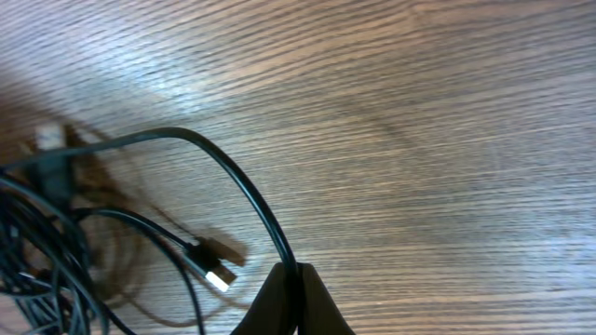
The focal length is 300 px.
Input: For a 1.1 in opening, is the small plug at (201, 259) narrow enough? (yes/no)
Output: yes
